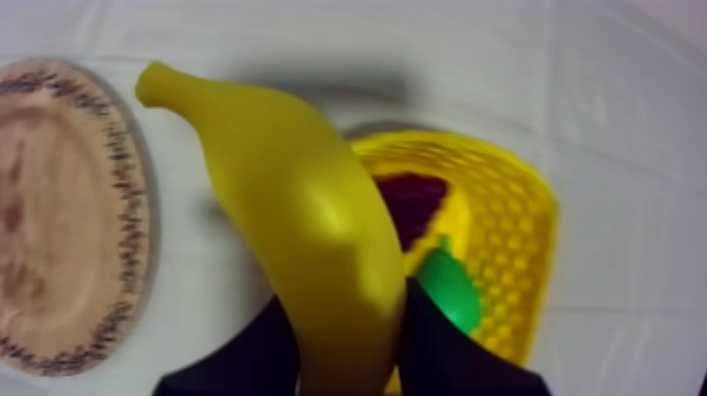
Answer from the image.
1. Does pixel 496,97 appear closer to the camera than the yellow basket at 526,216 in this picture?
Options: No | Yes
No
2. depth from camera for pixel 403,172
Options: 7 centimetres | 33 centimetres | 15 centimetres
33 centimetres
3. How far does pixel 22,224 lie from the point of view of this shot?
Options: 29 centimetres | 54 centimetres
29 centimetres
4. Which is nearer in depth, pixel 560,344 or pixel 269,28?
Options: pixel 269,28 | pixel 560,344
pixel 269,28
5. Give an estimate of the distance between the yellow basket at 526,216 and pixel 403,172.
Options: 20 centimetres | 38 centimetres | 6 centimetres | 11 centimetres
11 centimetres
6. 10 centimetres: is pixel 185,252 farther than that from the camera?
Options: Yes | No
Yes
7. Tell me the distance from the viewpoint to pixel 196,41.
Options: 45 centimetres | 31 centimetres | 22 centimetres
31 centimetres
